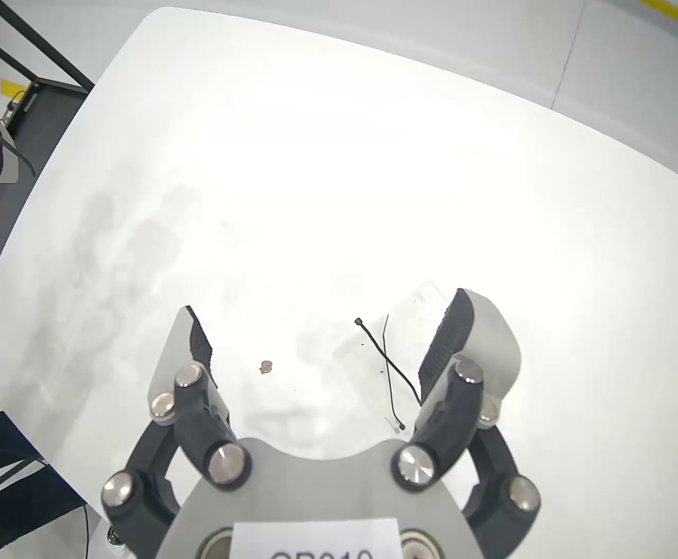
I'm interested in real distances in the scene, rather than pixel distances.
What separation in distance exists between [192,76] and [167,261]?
242 millimetres

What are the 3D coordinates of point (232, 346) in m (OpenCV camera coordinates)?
(-0.097, 0.064, 0.245)

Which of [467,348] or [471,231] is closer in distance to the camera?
[467,348]

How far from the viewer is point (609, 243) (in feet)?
0.69

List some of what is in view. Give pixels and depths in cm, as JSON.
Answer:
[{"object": "white label", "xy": [318, 540], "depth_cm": 4.6}]

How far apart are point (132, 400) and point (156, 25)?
1.640 ft

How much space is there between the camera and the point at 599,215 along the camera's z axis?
0.21 m

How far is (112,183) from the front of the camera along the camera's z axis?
0.29 meters

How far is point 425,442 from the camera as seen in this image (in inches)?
2.44

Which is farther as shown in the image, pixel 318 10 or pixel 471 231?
pixel 318 10

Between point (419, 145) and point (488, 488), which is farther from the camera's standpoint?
point (419, 145)

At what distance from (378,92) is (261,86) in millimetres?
137

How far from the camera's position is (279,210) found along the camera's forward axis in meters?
0.26

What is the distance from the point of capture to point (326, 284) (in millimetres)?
242

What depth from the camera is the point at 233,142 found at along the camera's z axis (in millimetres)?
279

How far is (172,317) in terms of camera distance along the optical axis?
0.846 feet

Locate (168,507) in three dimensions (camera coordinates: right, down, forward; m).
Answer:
(-0.043, 0.059, 0.063)

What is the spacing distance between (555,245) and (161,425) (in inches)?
11.73
